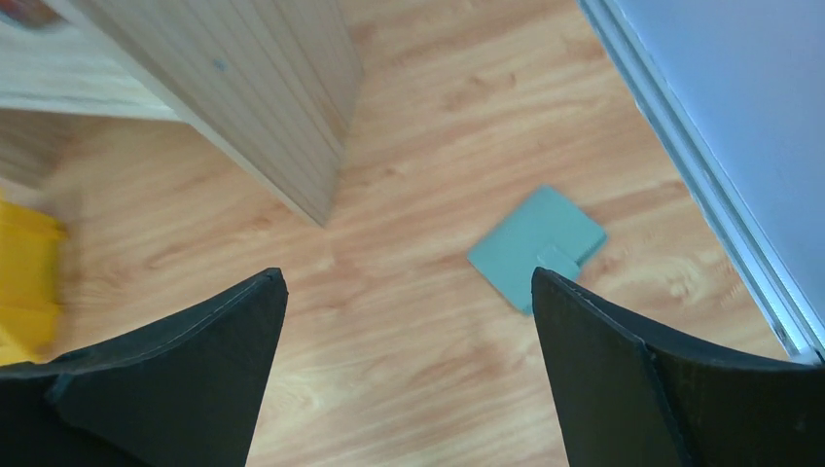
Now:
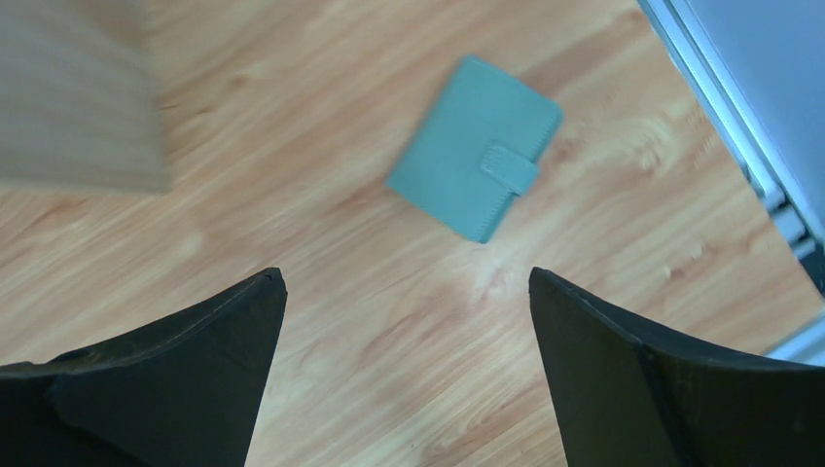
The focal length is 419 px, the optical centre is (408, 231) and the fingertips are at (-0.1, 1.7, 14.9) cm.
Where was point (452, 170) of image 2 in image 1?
[515, 256]
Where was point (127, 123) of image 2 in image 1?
[321, 177]
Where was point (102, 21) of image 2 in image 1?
[330, 122]
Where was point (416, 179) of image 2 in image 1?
[489, 258]
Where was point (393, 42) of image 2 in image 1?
[496, 168]
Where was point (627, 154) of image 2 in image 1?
[660, 281]
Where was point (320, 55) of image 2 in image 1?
[446, 167]
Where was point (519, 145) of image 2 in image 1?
[568, 249]
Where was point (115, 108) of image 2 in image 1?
[318, 166]
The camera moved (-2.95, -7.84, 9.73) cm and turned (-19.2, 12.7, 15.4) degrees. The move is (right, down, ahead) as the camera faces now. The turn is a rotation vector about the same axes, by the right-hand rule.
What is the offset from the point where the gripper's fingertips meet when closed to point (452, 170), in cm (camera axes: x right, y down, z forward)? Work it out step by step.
Same point in image 1: (515, 256)
Lens distortion: small
Without the rotation = (515, 256) rotated by (19.2, -12.7, -15.4) degrees = (406, 97)
Parallax in y = 97 - 170 = -73 px
Pixels from centre = 97 - 231 = -134 px
Depth = (focal length * move down - pixels from centre * move ahead) / parallax = (419 * (-7.84) - (-134) * 9.73) / (-73) = (-3284.96 - (-1303.82)) / (-73) = -1981.14 / (-73) = 27.1 cm
Right of the camera = (x - centre x) * depth / focal length = (452 - 408) * 27.1 / 419 = 2.8 cm
Down from the camera = (y - centre y) * depth / focal length = (170 - 231) * 27.1 / 419 = -3.9 cm
From the fingertips = (right, down, depth) - fingertips = (2.8, -3.9, 27.1) - (-0.1, 1.7, 14.9) = (2.9, -5.6, 12.2) cm
Between the fingers? no
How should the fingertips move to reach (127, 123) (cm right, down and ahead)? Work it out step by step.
Same point in image 1: (321, 177)
Lens distortion: small
Without the rotation = (321, 177) rotated by (19.2, -12.7, -15.4) degrees = (168, 57)
Parallax in y = 57 - 123 = -66 px
Pixels from centre = 57 - 231 = -174 px
Depth = (focal length * move down - pixels from centre * move ahead) / parallax = (419 * (-7.84) - (-174) * 9.73) / (-66) = (-3284.96 - (-1693.02)) / (-66) = -1591.94 / (-66) = 24.1 cm
Right of the camera ~ -16.3 cm
Down from the camera ~ -6.3 cm
From the fingertips = (right, down, depth) - fingertips = (-16.3, -6.3, 24.1) - (-0.1, 1.7, 14.9) = (-16.2, -8.0, 9.2) cm
Between the fingers? no
